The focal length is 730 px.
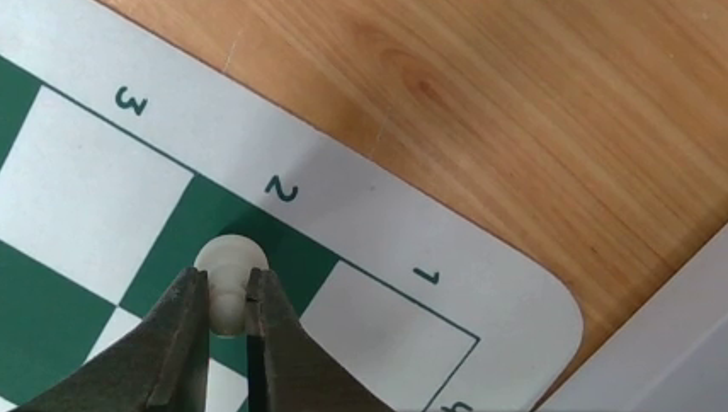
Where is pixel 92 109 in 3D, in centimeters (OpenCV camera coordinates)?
(-5.7, -2.0, 14.8)

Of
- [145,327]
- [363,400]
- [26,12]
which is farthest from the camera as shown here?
[26,12]

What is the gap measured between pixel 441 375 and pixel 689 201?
0.065 meters

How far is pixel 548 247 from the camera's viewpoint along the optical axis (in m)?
0.167

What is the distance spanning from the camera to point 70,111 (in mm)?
148

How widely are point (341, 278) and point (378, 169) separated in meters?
0.026

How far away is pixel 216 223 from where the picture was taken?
0.519ft

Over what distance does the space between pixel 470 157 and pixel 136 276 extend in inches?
3.06

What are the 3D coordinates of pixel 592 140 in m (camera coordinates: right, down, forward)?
(0.047, -0.014, 0.160)

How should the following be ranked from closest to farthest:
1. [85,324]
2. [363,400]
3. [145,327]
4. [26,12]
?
[363,400] → [145,327] → [26,12] → [85,324]

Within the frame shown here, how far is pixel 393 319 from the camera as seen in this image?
169mm

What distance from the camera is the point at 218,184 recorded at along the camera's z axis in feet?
0.510

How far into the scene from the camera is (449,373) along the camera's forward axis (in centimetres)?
17.4

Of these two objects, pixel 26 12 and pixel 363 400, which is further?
pixel 26 12

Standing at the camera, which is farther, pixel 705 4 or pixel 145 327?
pixel 705 4

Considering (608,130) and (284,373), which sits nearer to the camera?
(284,373)

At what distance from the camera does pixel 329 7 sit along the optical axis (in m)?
0.147

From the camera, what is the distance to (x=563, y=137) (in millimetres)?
160

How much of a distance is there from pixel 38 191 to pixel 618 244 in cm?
12.7

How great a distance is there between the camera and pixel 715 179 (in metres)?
0.165

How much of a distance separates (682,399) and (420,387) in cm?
5.3

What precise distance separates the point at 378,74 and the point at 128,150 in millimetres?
55

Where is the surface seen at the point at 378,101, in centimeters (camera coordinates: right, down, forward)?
(0.2, -2.2, 15.4)
